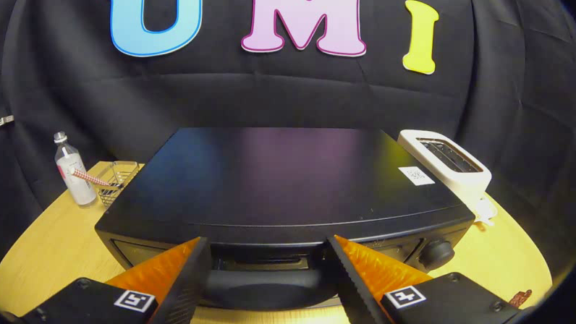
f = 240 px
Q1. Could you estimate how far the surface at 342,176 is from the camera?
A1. 9 in

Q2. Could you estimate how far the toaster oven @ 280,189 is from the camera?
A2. 8 in

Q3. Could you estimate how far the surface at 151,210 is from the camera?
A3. 6 in

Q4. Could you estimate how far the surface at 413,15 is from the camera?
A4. 22 in

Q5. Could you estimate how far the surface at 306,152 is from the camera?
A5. 10 in

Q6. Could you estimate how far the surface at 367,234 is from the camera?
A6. 6 in

